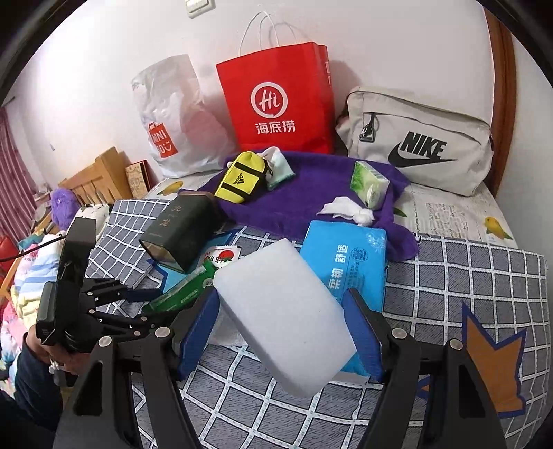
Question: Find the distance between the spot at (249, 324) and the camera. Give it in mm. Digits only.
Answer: 103

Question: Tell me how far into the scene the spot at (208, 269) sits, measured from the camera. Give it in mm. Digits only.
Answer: 275

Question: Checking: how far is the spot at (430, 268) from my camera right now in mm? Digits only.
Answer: 216

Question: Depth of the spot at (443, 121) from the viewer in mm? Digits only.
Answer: 274

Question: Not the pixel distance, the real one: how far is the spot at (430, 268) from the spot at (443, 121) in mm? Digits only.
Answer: 294

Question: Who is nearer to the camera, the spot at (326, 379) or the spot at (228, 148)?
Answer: spot at (326, 379)

